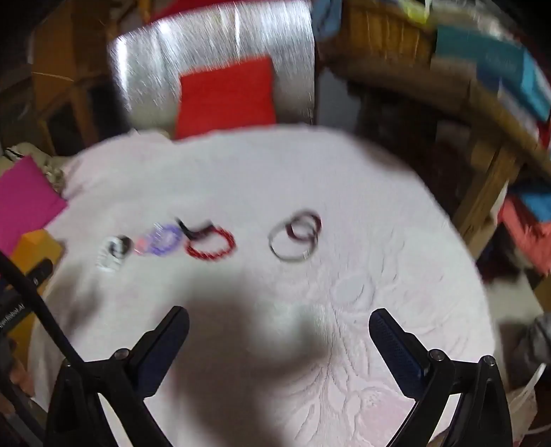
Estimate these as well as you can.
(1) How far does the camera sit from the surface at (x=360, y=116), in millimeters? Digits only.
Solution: 919
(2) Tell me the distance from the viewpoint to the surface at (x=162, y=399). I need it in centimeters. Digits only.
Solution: 12.7
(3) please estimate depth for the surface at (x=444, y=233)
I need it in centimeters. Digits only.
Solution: 28.4
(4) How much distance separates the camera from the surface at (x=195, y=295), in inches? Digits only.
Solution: 8.7
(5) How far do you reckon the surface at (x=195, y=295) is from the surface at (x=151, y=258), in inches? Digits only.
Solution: 4.0
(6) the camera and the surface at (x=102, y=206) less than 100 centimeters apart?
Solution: Yes.
